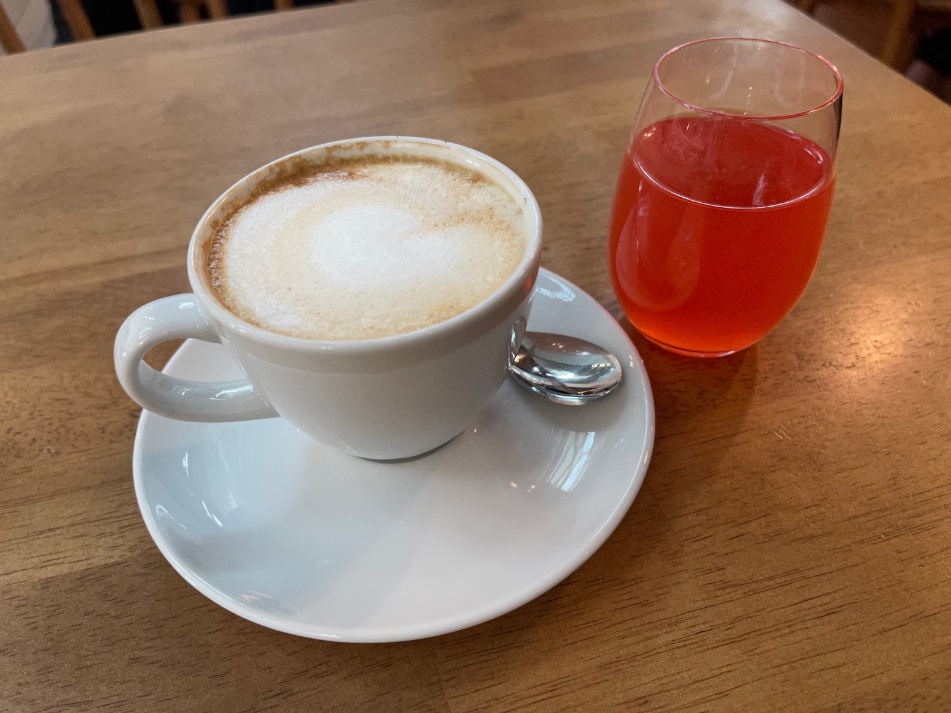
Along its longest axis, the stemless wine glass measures 9.8 centimeters.
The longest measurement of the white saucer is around 13.9 centimeters.
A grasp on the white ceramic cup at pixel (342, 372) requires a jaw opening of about 11.1 centimeters.
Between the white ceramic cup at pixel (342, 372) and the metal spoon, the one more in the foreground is the white ceramic cup.
